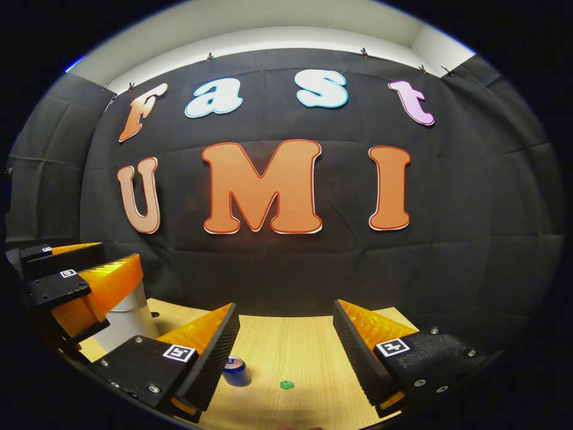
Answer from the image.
Prompt: Estimate the true distance between the surface at (265, 116) and the surface at (298, 364).
Response: around 845 mm

Prompt: Tell me how far into the scene the surface at (155, 120) sits, measured from the camera.
Response: around 546 mm

Prompt: In this picture, how far from the camera is the surface at (265, 116)?
Response: around 554 mm

Prompt: Depth to the surface at (277, 171), please.
Response: around 547 mm

Prompt: Need depth of the surface at (332, 151) from the camera.
Response: around 551 mm

Prompt: depth of the surface at (227, 178)
Response: around 549 mm

Prompt: Give me the depth of the surface at (298, 364).
Response: around 358 mm

Prompt: Report the point-to-point distance between the surface at (227, 178) and the surface at (277, 171).
Response: around 153 mm

